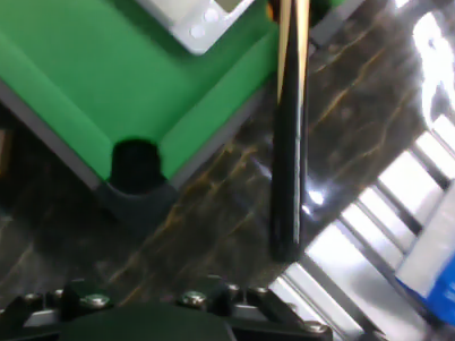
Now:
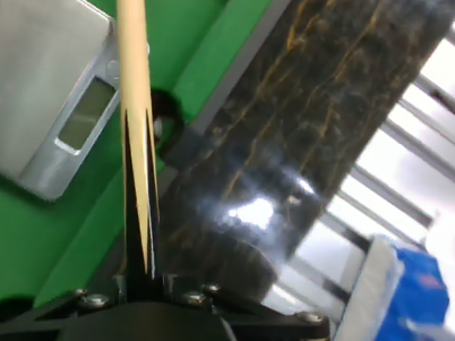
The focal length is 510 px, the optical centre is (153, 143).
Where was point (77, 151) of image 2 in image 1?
[227, 15]
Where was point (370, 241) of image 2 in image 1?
[451, 182]
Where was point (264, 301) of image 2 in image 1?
[343, 217]
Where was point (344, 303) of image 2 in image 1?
[416, 235]
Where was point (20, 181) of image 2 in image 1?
[173, 31]
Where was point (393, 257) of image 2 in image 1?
out of view
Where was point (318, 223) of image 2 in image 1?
[407, 154]
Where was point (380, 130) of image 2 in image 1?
out of view
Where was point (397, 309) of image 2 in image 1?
out of view
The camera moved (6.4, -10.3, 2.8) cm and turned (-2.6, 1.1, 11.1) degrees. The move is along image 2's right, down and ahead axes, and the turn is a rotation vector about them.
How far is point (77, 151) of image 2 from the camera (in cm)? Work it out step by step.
Match in image 1: (227, 15)
Lens distortion: small
With the camera's turn undone = (227, 15) rotated by (2.6, -1.1, -11.1) degrees = (189, -21)
Parallax in y = -21 - 151 = -172 px
Pixels from centre = -21 - 143 = -164 px
Depth = (focal length · move down - pixels from centre · move ahead) / parallax = (510 · (-10.3) - (-164) · 2.8) / (-172) = (-5253 - (-459.2)) / (-172) = -4793.8 / (-172) = 27.9 cm
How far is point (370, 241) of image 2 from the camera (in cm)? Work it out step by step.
Match in image 1: (451, 182)
Lens distortion: small
With the camera's turn undone = (451, 182) rotated by (2.6, -1.1, -11.1) degrees = (438, 102)
Parallax in y = 102 - 241 = -139 px
Pixels from centre = 102 - 143 = -41 px
Depth = (focal length · move down - pixels from centre · move ahead) / parallax = (510 · (-10.3) - (-41) · 2.8) / (-139) = (-5253 - (-114.8)) / (-139) = -5138.2 / (-139) = 37.0 cm
